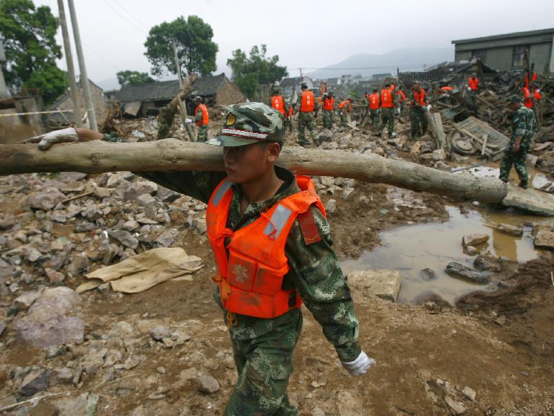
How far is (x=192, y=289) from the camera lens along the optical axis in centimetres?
419

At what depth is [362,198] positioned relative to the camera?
7000 millimetres

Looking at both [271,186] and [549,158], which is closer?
[271,186]

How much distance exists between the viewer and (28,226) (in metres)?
5.29

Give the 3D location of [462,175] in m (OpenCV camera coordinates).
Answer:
(1.26, -0.22, 2.49)

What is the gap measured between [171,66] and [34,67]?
73.6ft

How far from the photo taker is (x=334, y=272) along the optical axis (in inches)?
65.2

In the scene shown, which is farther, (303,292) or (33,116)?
(33,116)

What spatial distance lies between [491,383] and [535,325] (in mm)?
1221

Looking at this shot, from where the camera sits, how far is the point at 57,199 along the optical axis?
6.00 meters

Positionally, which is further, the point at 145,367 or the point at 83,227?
the point at 83,227

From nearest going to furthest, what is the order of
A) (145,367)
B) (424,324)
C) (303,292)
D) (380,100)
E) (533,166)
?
(303,292) → (145,367) → (424,324) → (533,166) → (380,100)

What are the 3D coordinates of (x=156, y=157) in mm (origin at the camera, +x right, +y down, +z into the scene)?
(-620, -263, 1847)

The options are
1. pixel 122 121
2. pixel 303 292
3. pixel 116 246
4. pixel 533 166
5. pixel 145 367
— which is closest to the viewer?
pixel 303 292

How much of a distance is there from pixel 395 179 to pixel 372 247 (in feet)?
10.9

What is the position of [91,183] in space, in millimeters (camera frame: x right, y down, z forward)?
(-3732, -495, 7147)

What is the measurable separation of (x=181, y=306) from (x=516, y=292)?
373cm

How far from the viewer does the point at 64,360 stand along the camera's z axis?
2.87 metres

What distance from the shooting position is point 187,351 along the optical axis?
118 inches

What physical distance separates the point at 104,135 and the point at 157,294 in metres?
2.62

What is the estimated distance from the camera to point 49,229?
5.21m

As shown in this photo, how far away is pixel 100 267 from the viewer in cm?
458

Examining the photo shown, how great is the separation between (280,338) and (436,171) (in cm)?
151
